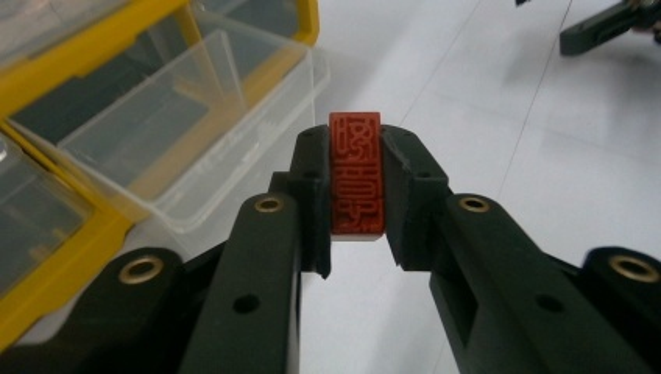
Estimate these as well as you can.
camera-to-small red block located at (356, 175) distance ... 107 mm
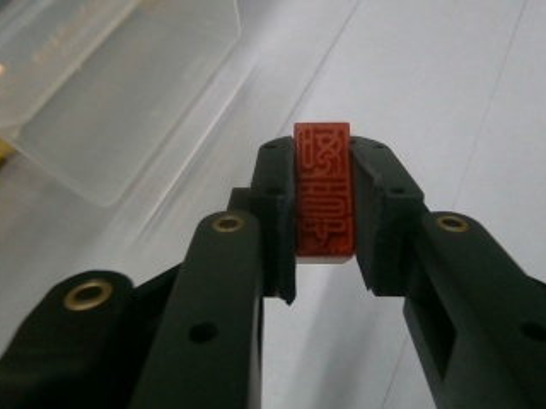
camera-to-spot at (357, 67) distance ... 202 mm
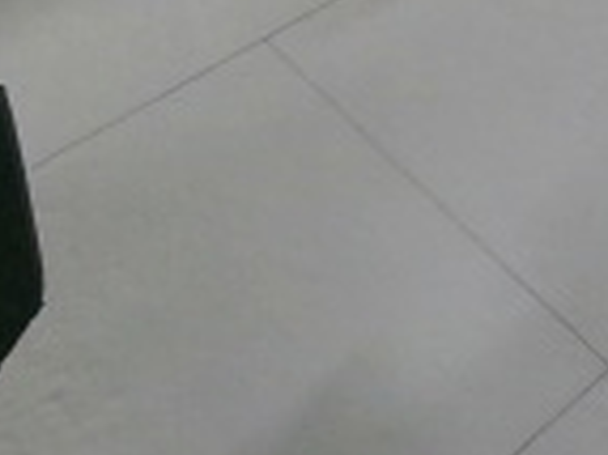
camera-to-spot at (576, 431) distance ... 137 mm
